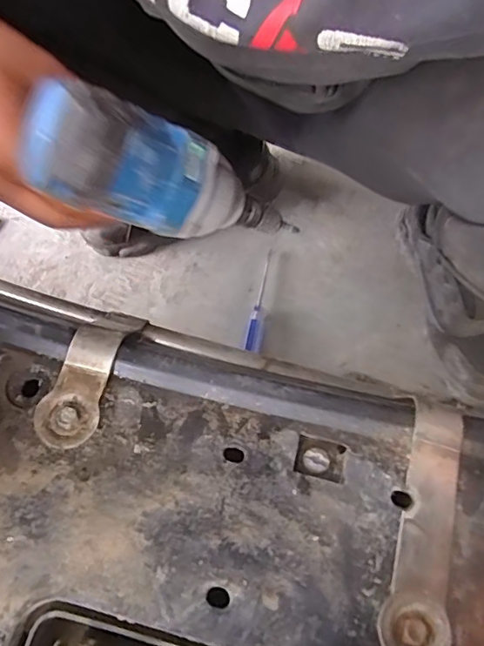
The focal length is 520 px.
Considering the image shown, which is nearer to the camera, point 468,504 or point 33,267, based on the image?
point 468,504

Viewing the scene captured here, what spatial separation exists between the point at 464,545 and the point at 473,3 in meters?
0.23

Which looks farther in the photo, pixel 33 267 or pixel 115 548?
pixel 33 267

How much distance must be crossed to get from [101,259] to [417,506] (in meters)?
0.55

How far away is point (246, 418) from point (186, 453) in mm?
36

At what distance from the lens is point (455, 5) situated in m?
0.20

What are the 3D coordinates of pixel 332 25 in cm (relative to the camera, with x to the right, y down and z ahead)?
(3.9, -12.8, 22.3)

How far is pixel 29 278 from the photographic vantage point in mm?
697

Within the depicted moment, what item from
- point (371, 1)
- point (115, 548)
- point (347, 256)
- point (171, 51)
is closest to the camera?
point (371, 1)

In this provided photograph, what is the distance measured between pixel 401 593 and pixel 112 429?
0.16 metres

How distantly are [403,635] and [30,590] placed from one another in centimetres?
16.4

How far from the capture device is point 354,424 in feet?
0.89

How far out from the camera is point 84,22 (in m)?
0.50

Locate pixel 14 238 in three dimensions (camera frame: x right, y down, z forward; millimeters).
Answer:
(-321, -118, 728)

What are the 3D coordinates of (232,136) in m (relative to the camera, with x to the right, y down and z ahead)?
(-0.011, -0.230, 0.637)

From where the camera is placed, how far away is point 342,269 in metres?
0.65

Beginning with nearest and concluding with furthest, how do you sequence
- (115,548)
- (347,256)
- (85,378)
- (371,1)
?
1. (371,1)
2. (115,548)
3. (85,378)
4. (347,256)

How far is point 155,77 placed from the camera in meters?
0.55

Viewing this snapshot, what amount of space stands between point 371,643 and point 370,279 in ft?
1.53

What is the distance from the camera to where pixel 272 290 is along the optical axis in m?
0.65

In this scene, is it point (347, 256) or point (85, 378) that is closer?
point (85, 378)

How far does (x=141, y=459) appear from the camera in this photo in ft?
0.84

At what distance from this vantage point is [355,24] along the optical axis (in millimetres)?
218
